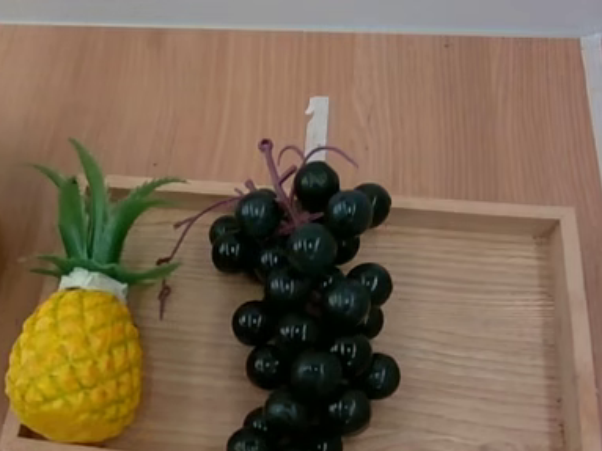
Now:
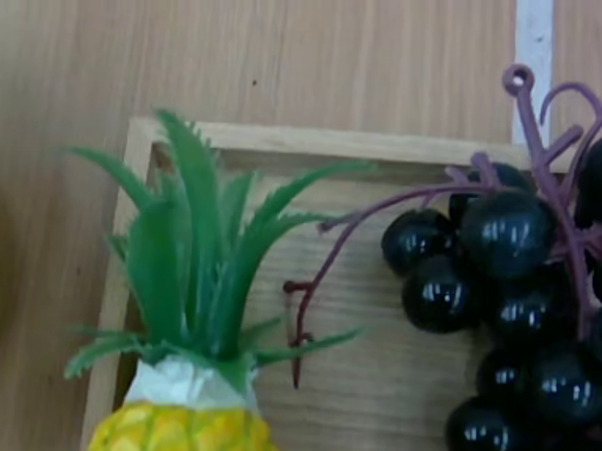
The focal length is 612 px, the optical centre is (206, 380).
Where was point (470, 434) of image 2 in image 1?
[242, 319]
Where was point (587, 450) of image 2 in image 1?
[292, 314]
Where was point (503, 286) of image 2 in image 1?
[261, 244]
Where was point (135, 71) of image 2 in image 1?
hidden
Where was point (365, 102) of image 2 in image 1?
[218, 174]
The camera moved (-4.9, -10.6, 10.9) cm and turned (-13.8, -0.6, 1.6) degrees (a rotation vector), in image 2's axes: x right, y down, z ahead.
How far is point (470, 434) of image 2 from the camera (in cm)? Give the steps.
Same point in image 1: (242, 319)
Lens distortion: small
With the camera's turn undone = (242, 319) rotated by (13.8, 0.6, -1.6) degrees = (247, 162)
Shift in y = 162 − 434 = -272 px
Pixels from centre = 162 − 380 = -218 px
Depth = (focal length × move down − pixels from centre × move ahead) / shift = (612 × (-10.6) − (-218) × 10.9) / (-272) = (-6487.2 − (-2376.2)) / (-272) = -4111 / (-272) = 15.1 cm
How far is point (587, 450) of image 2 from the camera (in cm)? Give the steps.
Same point in image 1: (292, 314)
Lens distortion: small
With the camera's turn undone = (292, 314) rotated by (13.8, 0.6, -1.6) degrees = (300, 155)
Shift in y = 155 − 450 = -295 px
Pixels from centre = 155 − 380 = -225 px
Depth = (focal length × move down − pixels from centre × move ahead) / shift = (612 × (-10.6) − (-225) × 10.9) / (-295) = (-6487.2 − (-2452.5)) / (-295) = -4034.7 / (-295) = 13.7 cm
